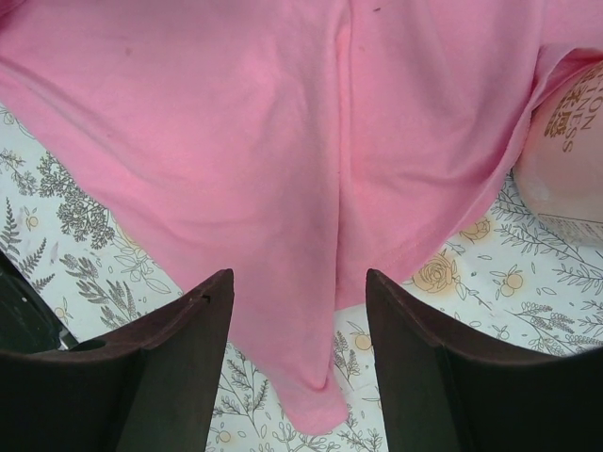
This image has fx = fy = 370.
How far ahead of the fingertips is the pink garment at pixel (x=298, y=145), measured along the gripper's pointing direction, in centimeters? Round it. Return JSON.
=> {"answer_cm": 11}
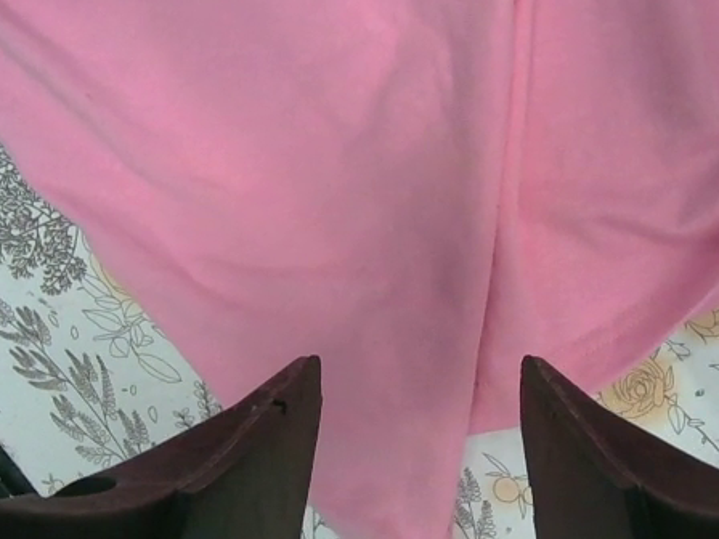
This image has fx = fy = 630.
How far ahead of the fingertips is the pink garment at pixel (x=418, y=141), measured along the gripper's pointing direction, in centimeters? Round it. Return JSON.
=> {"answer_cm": 11}
